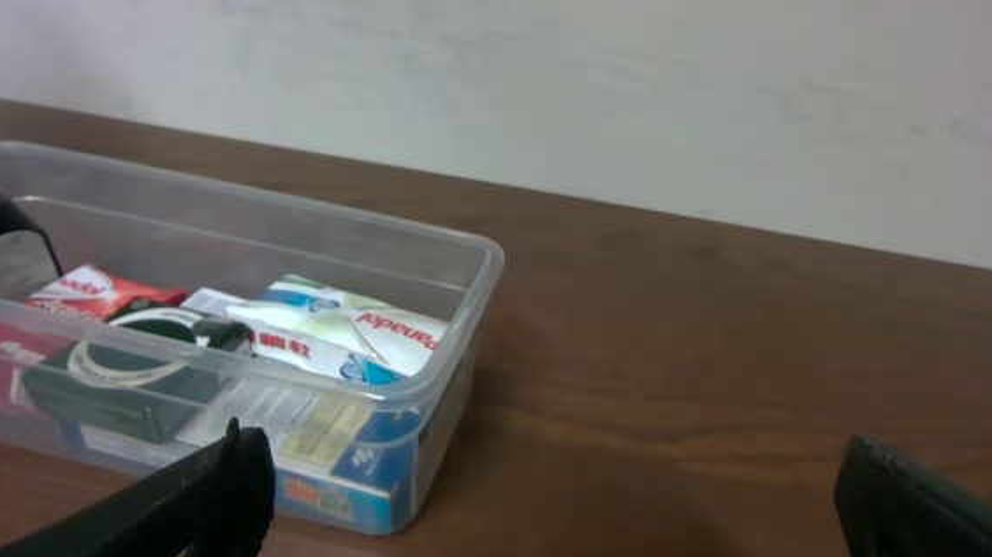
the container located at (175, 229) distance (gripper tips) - 35 centimetres
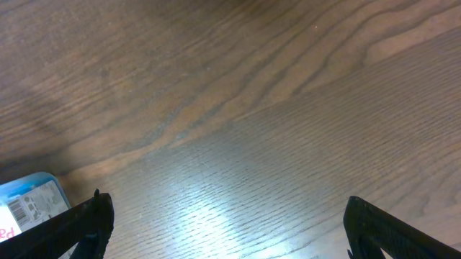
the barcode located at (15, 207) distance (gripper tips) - 22 centimetres
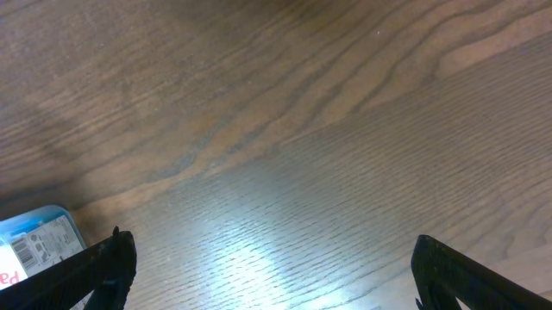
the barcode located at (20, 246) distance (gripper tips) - 22 centimetres
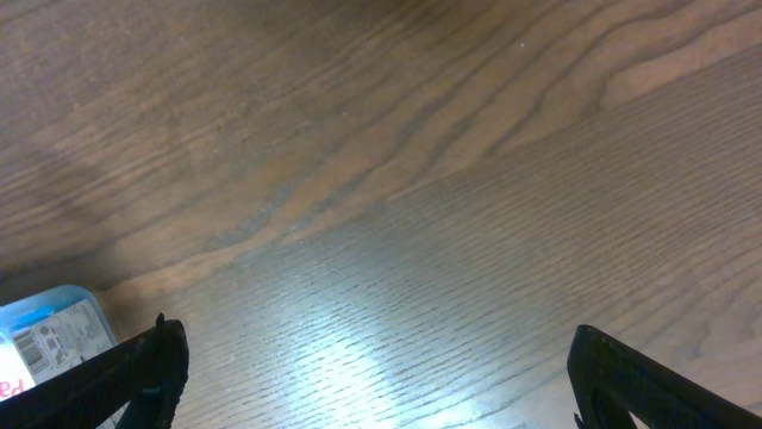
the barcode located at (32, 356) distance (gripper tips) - 22 centimetres
